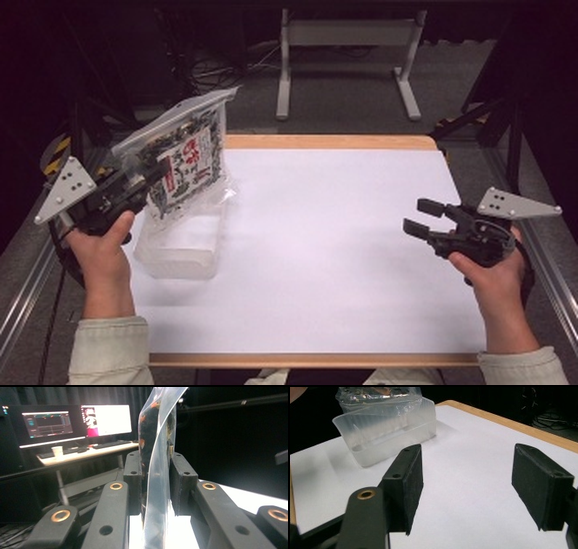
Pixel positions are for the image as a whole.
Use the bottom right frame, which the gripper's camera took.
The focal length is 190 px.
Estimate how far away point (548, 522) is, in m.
0.073
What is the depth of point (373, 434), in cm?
51.8
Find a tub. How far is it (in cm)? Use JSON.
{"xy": [386, 430], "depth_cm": 54.2}
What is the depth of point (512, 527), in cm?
28.0
